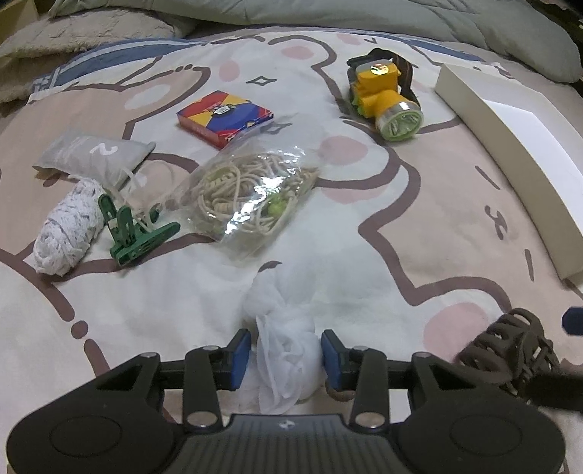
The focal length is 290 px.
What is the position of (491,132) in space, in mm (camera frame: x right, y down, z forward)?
(225, -126, 250)

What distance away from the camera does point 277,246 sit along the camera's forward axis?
0.19m

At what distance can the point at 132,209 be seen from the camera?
0.21m

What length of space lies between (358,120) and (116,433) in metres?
0.31

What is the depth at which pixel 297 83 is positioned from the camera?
0.32 m

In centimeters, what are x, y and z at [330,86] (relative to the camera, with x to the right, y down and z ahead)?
(4.8, -18.6, 31.5)

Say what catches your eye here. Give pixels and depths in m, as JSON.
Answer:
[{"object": "white box", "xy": [516, 163], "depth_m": 0.223}, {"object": "colourful card box", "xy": [225, 118], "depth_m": 0.260}, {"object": "cartoon-print sheet", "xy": [363, 258], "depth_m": 0.183}, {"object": "yellow headlamp", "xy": [385, 94], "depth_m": 0.247}, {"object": "white yarn roll", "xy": [69, 228], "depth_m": 0.151}, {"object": "grey pouch", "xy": [92, 154], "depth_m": 0.222}]

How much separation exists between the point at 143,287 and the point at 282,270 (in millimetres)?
93

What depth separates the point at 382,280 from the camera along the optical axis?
176 mm

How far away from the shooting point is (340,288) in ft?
0.56

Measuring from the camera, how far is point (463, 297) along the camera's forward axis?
172 millimetres

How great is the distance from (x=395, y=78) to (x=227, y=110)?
0.17 m

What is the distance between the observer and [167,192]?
0.736ft

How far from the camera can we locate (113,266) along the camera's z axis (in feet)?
0.56

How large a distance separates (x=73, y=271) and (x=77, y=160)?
128 mm

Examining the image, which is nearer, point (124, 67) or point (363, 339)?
point (363, 339)

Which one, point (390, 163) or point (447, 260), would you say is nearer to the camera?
point (447, 260)

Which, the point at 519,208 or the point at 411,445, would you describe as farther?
the point at 519,208
